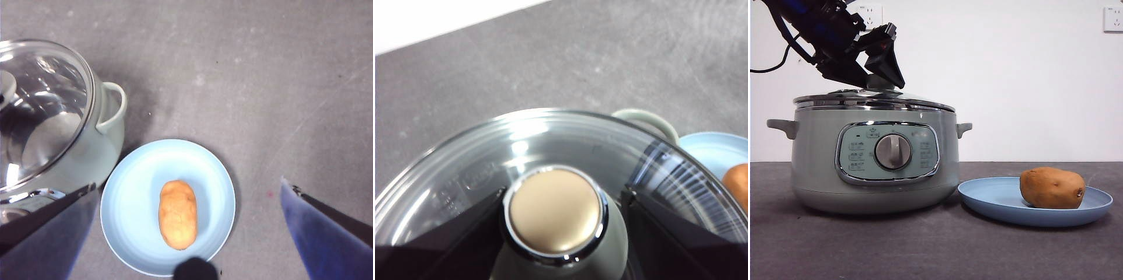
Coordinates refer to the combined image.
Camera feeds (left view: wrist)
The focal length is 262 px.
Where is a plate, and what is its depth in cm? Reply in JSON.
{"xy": [134, 199], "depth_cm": 41.4}
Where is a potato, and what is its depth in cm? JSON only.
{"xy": [177, 214], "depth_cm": 34.6}
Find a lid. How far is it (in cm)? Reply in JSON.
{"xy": [41, 105], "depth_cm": 45.8}
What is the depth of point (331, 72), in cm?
48.2
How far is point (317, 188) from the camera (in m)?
0.40
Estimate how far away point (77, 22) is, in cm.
60.1
